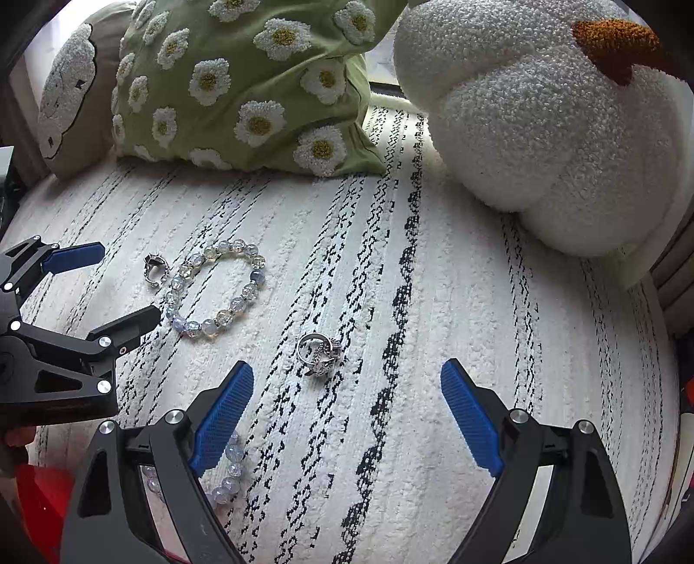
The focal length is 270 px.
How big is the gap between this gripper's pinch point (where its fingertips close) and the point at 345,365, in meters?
0.018

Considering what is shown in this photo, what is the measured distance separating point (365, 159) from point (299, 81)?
0.095 m

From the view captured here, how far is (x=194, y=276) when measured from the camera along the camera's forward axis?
0.171m

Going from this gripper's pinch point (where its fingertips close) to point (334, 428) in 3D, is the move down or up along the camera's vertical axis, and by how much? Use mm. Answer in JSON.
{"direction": "down", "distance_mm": 38}

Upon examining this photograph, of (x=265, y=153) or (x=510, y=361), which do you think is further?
(x=265, y=153)

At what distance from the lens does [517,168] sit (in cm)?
14.7

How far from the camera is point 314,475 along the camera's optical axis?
0.374 feet

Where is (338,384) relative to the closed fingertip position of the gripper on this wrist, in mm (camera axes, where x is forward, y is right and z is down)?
(11, -5, 16)

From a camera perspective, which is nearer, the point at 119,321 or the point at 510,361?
the point at 119,321

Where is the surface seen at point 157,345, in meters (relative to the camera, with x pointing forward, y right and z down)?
(0.143, -0.125, 0.038)

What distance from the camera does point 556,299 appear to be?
0.173 metres

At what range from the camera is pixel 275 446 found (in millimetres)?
121

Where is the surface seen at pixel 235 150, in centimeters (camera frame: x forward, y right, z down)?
(19.9, -9.7, -12.2)

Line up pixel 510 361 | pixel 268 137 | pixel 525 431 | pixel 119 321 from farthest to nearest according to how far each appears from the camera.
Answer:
pixel 268 137
pixel 510 361
pixel 119 321
pixel 525 431

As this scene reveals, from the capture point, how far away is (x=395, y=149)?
0.851 feet

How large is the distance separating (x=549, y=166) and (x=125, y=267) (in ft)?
1.118

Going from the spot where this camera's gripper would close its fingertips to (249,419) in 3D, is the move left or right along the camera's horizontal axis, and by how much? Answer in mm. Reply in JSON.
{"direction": "left", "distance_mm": 54}

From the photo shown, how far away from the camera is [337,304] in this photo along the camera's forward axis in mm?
165

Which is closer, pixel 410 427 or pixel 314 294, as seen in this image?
pixel 410 427

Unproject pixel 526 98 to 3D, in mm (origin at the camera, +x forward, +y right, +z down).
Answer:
(111, 119, -125)

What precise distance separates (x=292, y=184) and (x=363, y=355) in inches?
6.32

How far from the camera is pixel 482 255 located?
0.624ft

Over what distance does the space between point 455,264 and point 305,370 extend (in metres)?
0.127

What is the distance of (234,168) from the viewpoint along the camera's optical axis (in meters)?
0.222

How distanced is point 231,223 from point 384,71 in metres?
0.327

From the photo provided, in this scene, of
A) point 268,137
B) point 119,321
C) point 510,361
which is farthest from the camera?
point 268,137

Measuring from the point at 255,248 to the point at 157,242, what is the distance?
10.0cm
